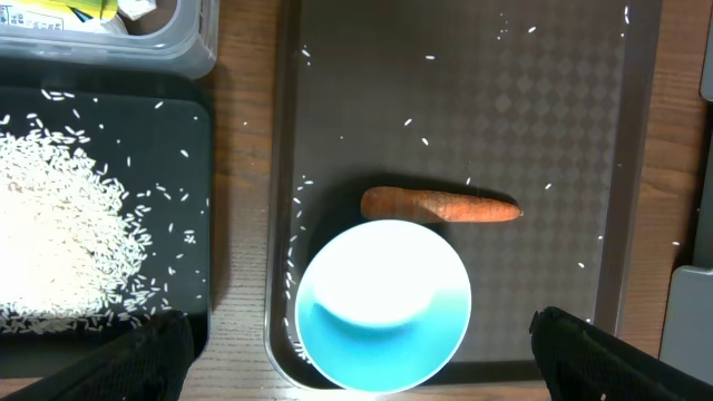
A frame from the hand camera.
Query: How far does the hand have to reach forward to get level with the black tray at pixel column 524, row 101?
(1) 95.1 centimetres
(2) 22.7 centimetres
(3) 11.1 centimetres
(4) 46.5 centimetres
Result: 2
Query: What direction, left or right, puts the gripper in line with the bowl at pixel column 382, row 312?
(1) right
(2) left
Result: 1
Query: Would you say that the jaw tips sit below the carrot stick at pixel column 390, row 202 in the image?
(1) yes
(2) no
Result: 1
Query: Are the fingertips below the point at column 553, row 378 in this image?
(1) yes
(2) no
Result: 2
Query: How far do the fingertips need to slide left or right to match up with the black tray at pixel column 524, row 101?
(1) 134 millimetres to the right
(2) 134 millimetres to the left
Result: 1
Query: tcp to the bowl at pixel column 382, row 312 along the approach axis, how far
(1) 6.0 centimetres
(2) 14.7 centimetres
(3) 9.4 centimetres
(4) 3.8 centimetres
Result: 2
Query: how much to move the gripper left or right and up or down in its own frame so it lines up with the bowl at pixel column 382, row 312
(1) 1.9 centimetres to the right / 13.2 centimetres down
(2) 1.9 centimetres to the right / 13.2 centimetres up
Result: 1
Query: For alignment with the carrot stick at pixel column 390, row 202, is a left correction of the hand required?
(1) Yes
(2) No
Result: 2
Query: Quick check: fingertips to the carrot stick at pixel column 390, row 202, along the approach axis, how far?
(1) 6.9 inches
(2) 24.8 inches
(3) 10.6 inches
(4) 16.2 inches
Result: 1
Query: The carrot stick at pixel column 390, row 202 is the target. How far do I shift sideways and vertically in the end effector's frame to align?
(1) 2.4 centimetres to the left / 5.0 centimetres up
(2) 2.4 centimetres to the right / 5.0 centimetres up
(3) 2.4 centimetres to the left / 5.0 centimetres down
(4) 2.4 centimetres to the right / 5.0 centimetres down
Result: 4
